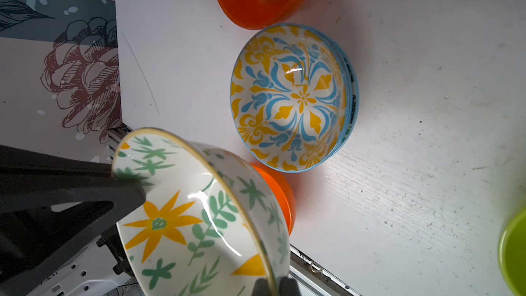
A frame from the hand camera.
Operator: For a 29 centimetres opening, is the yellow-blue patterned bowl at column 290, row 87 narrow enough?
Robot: Yes.
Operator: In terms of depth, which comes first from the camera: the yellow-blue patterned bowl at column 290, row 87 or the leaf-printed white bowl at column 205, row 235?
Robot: The leaf-printed white bowl.
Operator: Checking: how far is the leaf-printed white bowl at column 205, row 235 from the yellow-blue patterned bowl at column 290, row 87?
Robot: 15.8 centimetres.
